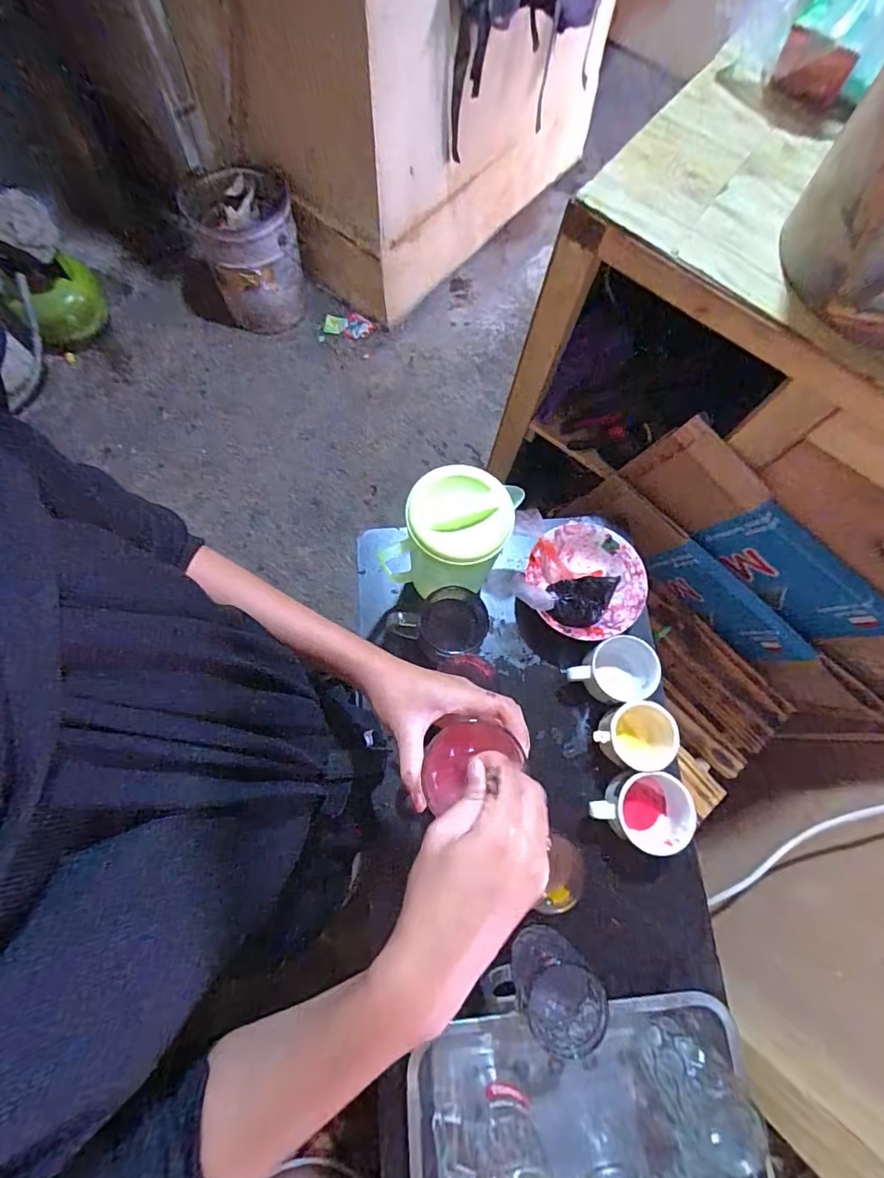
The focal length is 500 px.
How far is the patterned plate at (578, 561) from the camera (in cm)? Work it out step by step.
Opposite edges: (586, 518), (586, 642)
Real size ≈ 16.3 cm
Size in the image = 642 - 518 = 124 px
Distance = focal length · real size / size in the image = 500 · 16.3 / 124 = 65.7 cm
